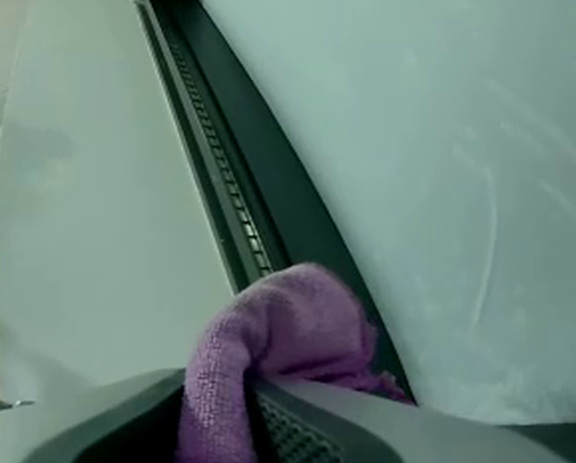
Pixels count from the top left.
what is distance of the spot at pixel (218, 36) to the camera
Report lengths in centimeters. 37.9 centimeters, roughly.
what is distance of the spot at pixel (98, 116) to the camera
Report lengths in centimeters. 40.1 centimeters, roughly.
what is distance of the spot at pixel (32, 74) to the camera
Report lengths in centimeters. 41.3 centimeters, roughly.
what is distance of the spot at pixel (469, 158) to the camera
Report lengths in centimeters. 15.2 centimeters, roughly.
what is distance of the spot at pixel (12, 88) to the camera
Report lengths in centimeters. 39.1 centimeters, roughly.
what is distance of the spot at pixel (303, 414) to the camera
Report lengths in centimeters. 7.5 centimeters, roughly.
